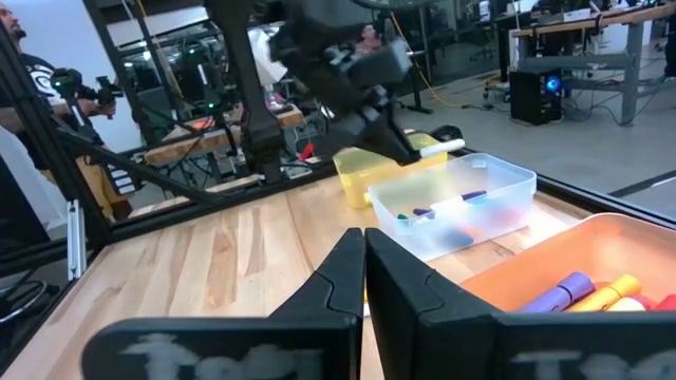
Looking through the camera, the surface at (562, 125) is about 120 inches away.
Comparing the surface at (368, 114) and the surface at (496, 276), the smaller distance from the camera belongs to the surface at (496, 276).
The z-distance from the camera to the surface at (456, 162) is 20 inches.
